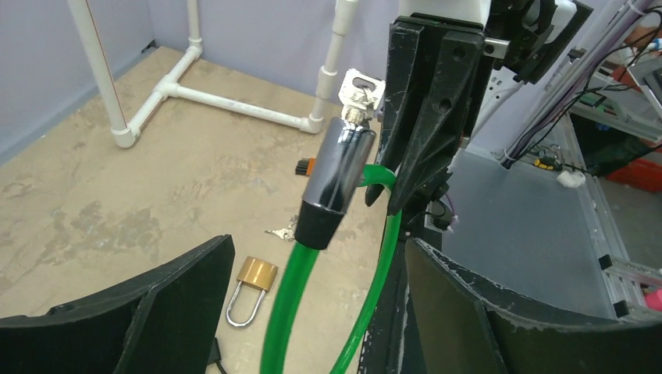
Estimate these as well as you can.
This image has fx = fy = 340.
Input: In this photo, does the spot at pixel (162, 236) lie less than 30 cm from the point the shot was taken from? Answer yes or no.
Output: no
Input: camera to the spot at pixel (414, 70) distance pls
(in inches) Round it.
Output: approximately 9 in
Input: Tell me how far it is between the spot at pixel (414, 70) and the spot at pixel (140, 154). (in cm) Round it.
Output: approximately 64 cm
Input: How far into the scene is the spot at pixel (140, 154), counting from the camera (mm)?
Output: approximately 677 mm
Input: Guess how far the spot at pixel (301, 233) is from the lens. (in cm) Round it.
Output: approximately 15 cm
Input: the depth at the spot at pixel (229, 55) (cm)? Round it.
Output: approximately 92 cm
